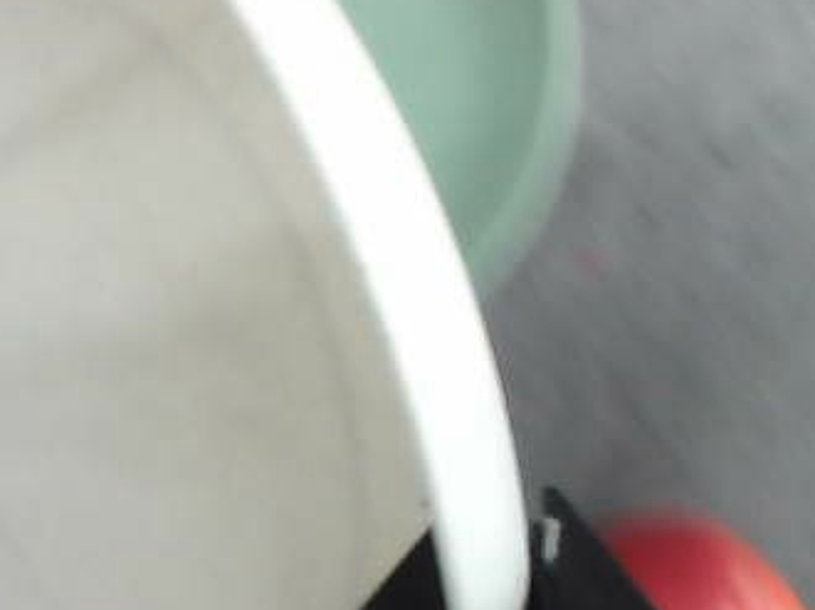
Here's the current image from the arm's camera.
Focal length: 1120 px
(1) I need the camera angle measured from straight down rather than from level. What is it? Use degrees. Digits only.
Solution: 27
